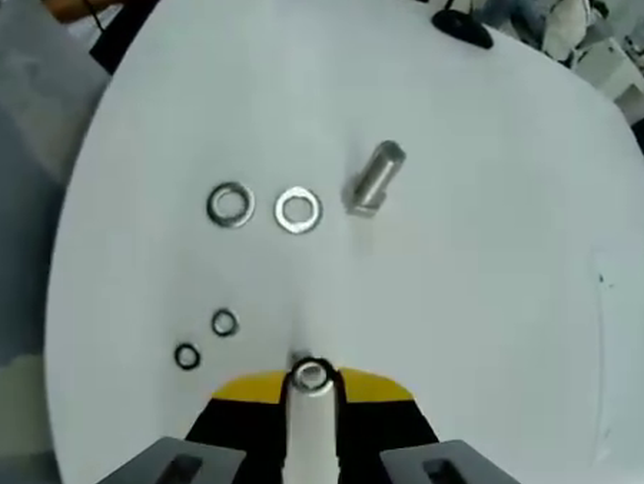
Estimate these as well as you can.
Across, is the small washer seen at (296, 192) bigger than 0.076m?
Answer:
no
